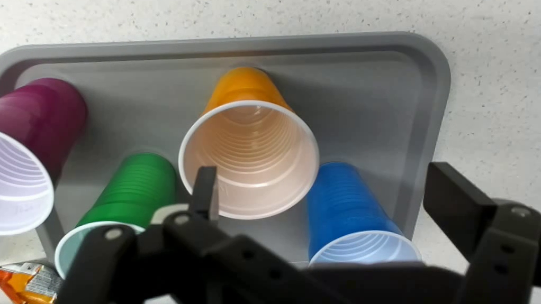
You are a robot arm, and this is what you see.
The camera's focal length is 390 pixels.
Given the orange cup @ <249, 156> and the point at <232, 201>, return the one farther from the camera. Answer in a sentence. Of the orange cup @ <249, 156> and the point at <232, 201>, the more remote from the camera is the orange cup @ <249, 156>.
